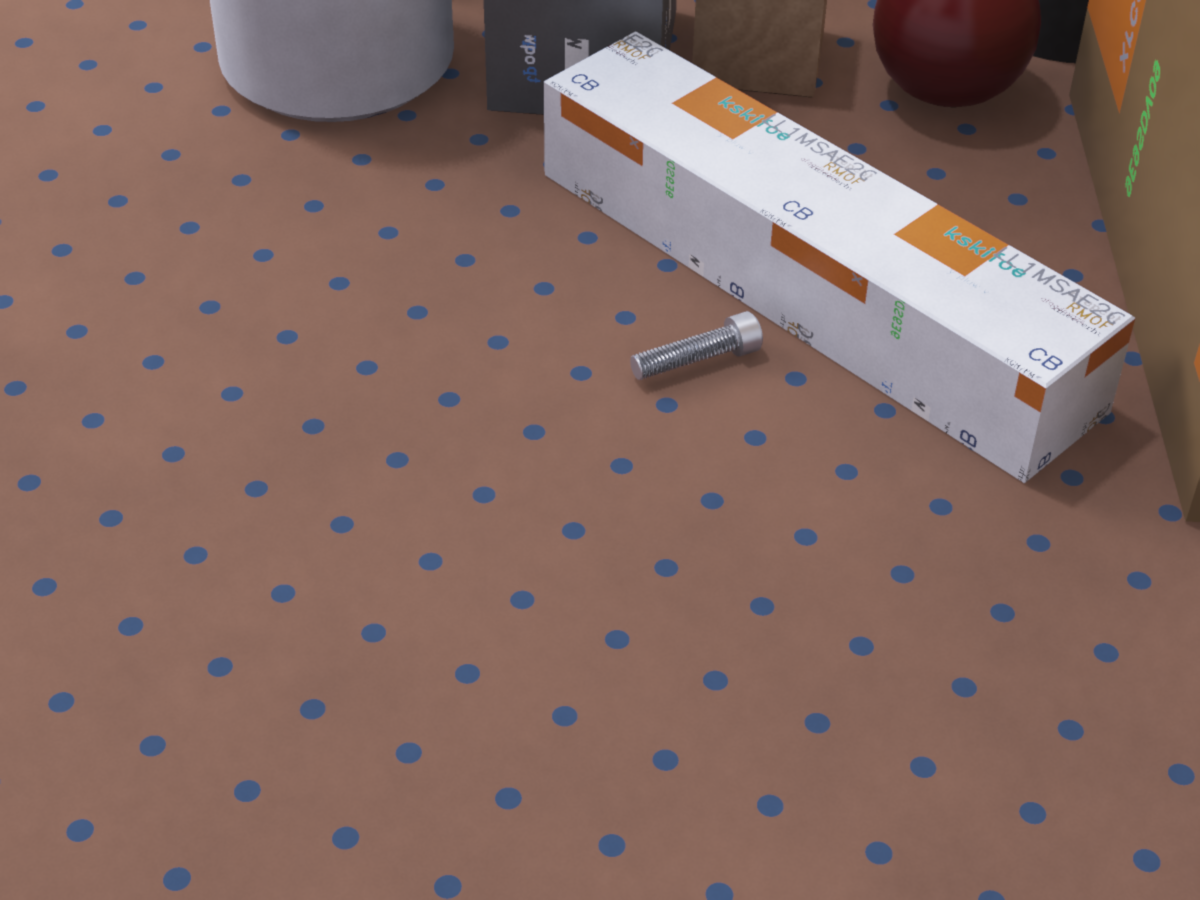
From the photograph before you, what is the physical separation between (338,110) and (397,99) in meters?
0.021

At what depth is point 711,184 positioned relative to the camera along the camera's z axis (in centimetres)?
61.2

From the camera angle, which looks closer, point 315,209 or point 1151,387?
point 1151,387

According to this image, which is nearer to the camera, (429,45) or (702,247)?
(702,247)

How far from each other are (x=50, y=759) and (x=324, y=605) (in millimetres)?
82

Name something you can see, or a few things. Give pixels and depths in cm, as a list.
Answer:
- box (838, 253): 58.8 cm

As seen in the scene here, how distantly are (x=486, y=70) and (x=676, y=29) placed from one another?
87mm

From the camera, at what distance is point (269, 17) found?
663mm

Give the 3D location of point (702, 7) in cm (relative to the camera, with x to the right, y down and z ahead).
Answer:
(3.5, -15.1, 69.0)

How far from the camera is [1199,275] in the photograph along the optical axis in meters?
0.555

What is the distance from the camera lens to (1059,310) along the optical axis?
571mm

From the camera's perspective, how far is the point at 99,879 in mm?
480

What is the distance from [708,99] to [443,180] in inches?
3.73

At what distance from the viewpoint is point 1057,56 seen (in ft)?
2.381

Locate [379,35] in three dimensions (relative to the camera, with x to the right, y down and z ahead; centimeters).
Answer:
(-7.3, -13.8, 67.1)

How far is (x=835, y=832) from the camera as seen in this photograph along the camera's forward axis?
1.614 feet

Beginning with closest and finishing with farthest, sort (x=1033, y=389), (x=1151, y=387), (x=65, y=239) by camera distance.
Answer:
(x=1033, y=389)
(x=1151, y=387)
(x=65, y=239)

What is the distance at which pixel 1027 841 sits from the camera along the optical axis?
1.610 ft
